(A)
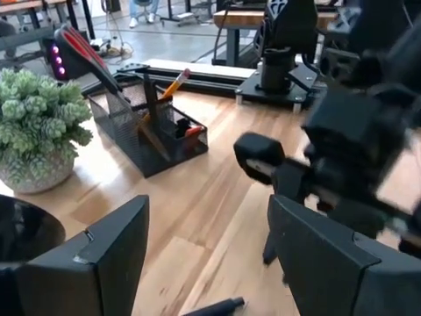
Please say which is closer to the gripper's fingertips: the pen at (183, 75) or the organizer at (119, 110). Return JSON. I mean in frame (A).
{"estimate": "pen"}

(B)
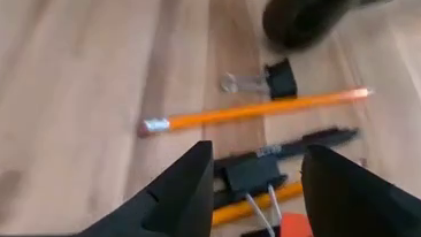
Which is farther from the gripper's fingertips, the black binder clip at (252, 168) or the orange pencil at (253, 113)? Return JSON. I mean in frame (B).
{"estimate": "orange pencil"}

